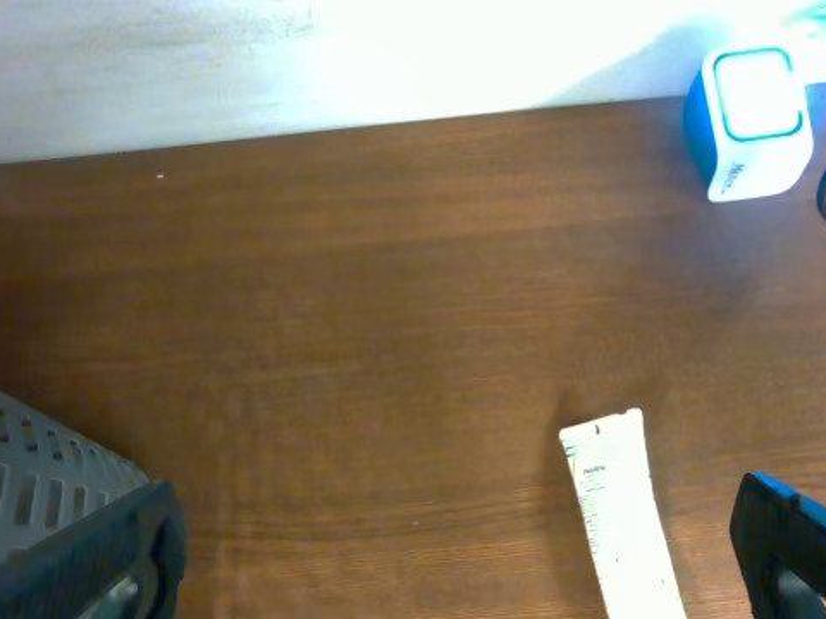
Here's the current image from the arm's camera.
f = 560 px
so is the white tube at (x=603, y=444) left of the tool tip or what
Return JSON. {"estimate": false}
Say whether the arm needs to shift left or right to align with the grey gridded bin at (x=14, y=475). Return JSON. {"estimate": "left"}
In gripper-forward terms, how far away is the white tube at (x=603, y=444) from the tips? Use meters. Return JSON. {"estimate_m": 0.281}
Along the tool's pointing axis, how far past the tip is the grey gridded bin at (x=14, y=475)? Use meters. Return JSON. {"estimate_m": 0.143}
